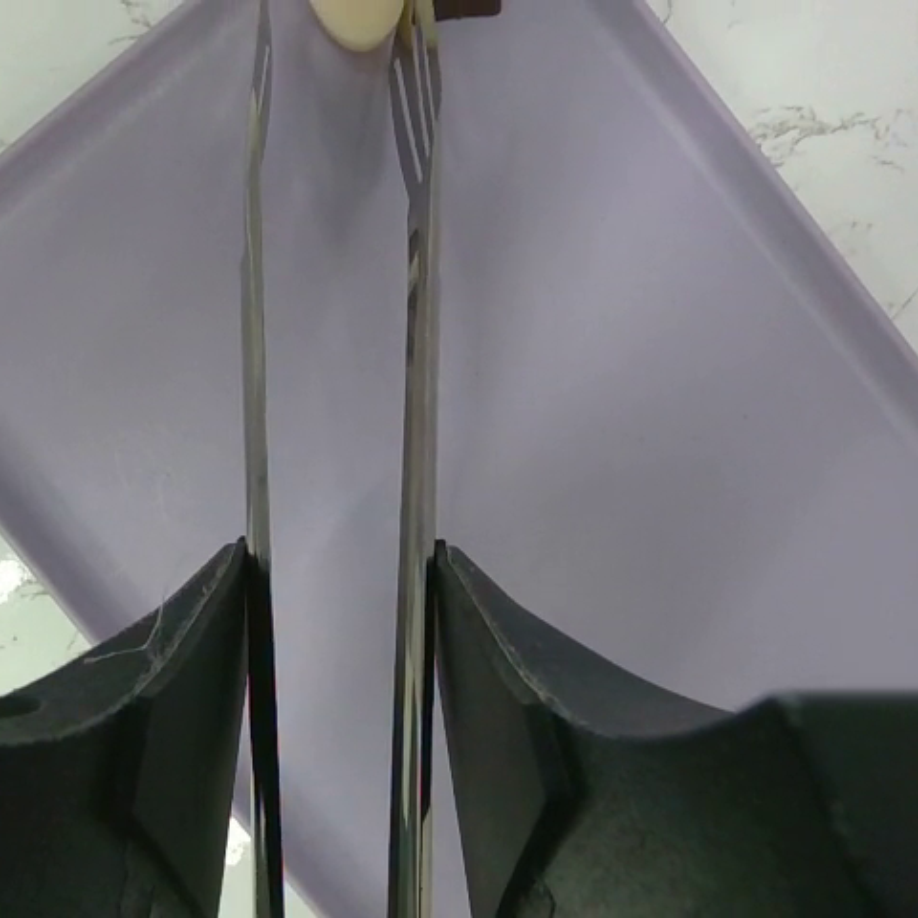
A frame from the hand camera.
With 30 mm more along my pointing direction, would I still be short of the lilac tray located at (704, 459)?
yep

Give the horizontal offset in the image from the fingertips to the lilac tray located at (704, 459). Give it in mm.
right 101 mm

